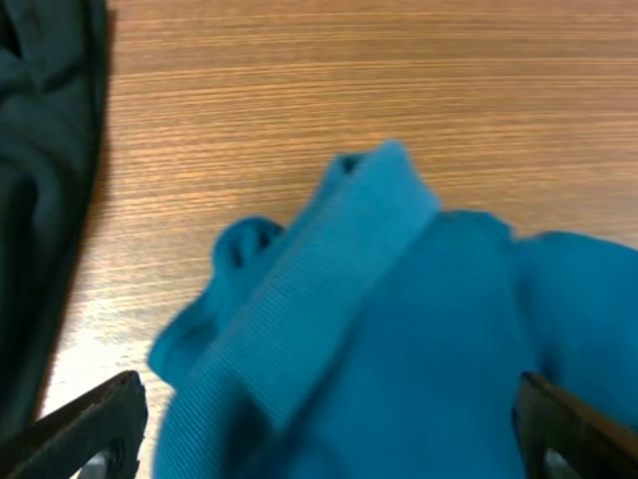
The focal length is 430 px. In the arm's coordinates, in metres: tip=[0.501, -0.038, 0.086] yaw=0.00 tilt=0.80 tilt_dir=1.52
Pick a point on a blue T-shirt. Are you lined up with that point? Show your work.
Blue T-shirt: at (632, 337)
Where the gripper would land if it went straight down: (316, 393)
Error right in the image ≈ 0.132 m
Error up in the image ≈ 0.024 m
Image right, in the arm's axes = (cos(yaw), sin(yaw)) = (cos(0.00), sin(0.00)) = (1.000, 0.000)
Image up, in the arm's axes = (-sin(yaw), cos(yaw)) = (0.000, 1.000)
Move = error right * image right + error up * image up = 0.132 * (1.000, 0.000) + 0.024 * (0.000, 1.000) = (0.132, 0.024) m
Target = tip + move = (0.501, -0.038) + (0.132, 0.024) = (0.633, -0.014) m
Length of the move = sqrt(0.132^2 + 0.024^2) = 0.134 m
Lined up (within 0.02 m)? 0.134 >= 0.02, so no
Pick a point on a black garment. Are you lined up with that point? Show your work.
Black garment: at (5, 55)
Where the gripper would land if it went straight down: (316, 393)
Error right in the image ≈ -0.146 m
Error up in the image ≈ 0.143 m
Image right, in the arm's axes = (cos(yaw), sin(yaw)) = (cos(0.00), sin(0.00)) = (1.000, 0.000)
Image up, in the arm's axes = (-sin(yaw), cos(yaw)) = (0.000, 1.000)
Move = error right * image right + error up * image up = -0.146 * (1.000, 0.000) + 0.143 * (0.000, 1.000) = (-0.146, 0.143) m
Target = tip + move = (0.501, -0.038) + (-0.146, 0.143) = (0.355, 0.105) m
Length of the move = sqrt((-0.146)^2 + 0.143^2) = 0.204 m
Lined up (within 0.02 m)? 0.204 >= 0.02, so no
